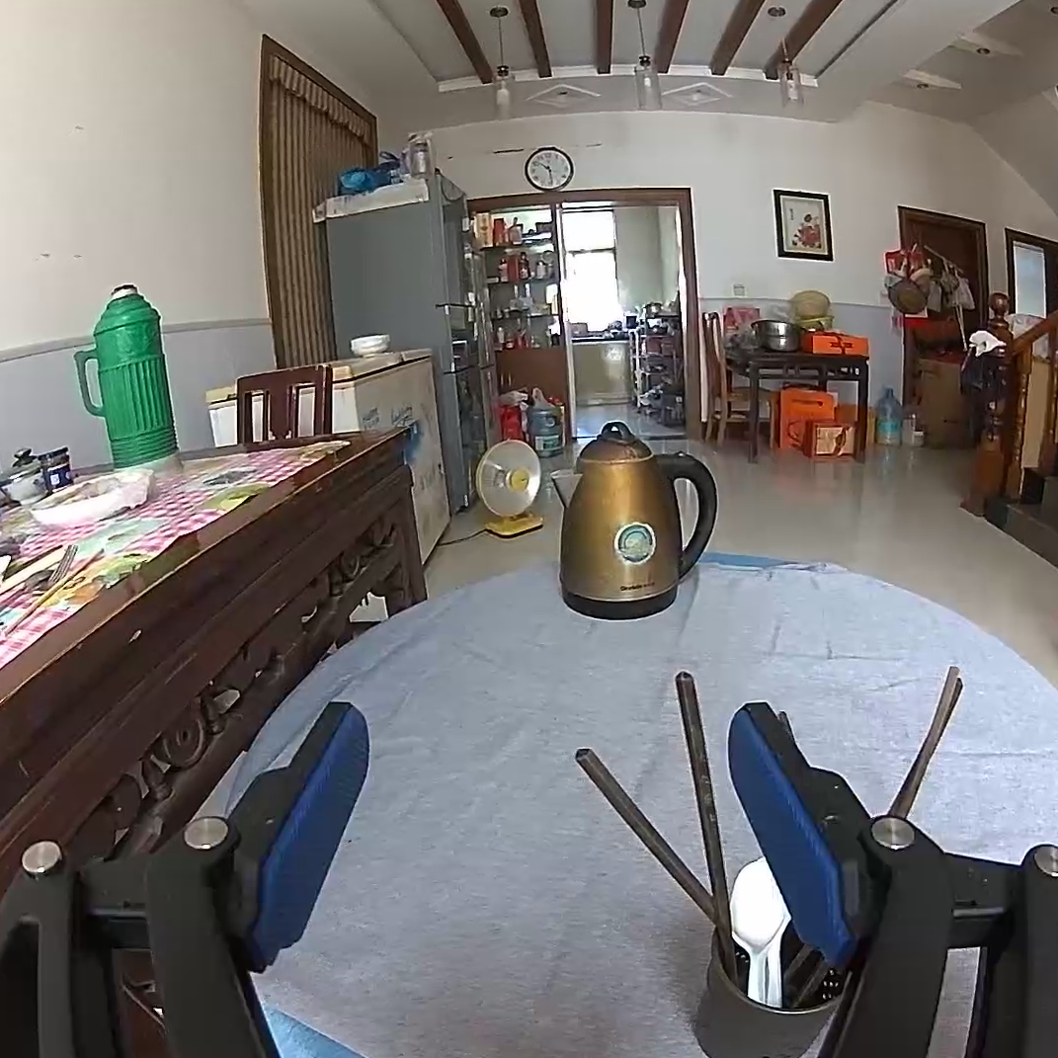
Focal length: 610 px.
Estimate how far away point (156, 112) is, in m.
1.34
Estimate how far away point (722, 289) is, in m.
4.35
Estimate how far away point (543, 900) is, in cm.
37.6
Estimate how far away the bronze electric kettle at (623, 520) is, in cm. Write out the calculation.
Real size ≈ 22.4 cm
Edge pixels: (579, 612), (656, 454)
Apparent size = √((656 - 579)² + (612 - 454)²) = 176 px
Depth = focal length · real size / apparent size = 610 · 22.4 / 176 = 77.6 cm
